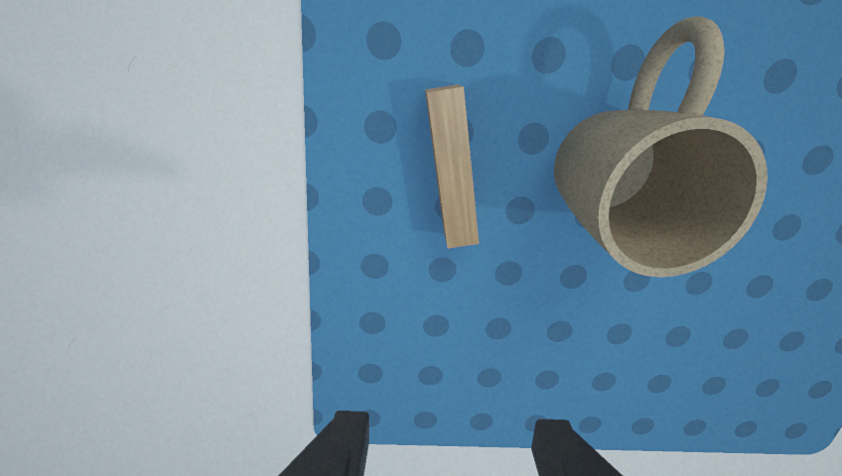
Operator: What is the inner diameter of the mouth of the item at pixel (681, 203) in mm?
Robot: 64
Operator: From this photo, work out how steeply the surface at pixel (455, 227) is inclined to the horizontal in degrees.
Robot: 0
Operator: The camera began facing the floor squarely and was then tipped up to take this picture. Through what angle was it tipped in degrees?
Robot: 23
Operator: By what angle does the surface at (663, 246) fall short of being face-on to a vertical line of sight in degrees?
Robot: 88
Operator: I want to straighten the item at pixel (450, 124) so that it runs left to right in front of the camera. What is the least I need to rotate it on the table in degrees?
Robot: 82
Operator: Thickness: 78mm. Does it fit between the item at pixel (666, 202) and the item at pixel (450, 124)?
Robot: no
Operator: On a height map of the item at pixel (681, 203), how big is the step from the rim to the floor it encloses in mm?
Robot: 71
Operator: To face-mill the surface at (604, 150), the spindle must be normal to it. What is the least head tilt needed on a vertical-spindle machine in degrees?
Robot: 88
